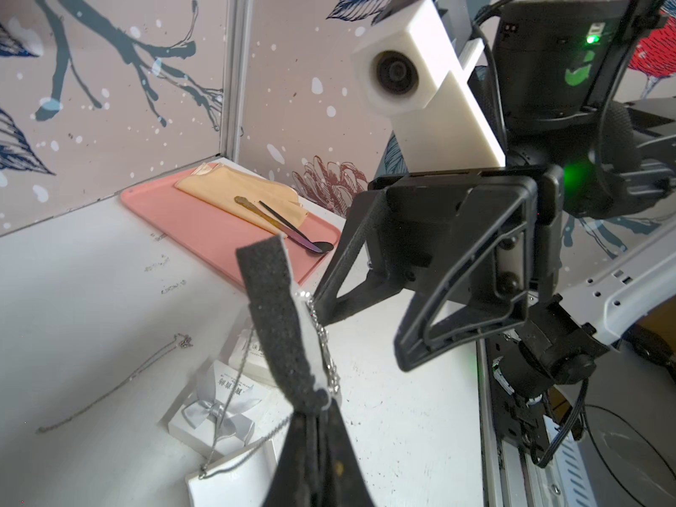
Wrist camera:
Ranking pixel (220, 227) and pixel (623, 233) by depth, the farther comes out as pixel (623, 233).
Between pixel (465, 309) and pixel (110, 115), the one more in the foreground is pixel (465, 309).
The camera sees pixel (125, 322) at a depth of 0.344m.
The distance from pixel (615, 252) to pixel (581, 35) is 0.665m.
Comparing how far pixel (615, 252) and pixel (581, 35) are from the camera, the farther is pixel (615, 252).
From pixel (220, 227) to pixel (110, 115) it is 0.274m.
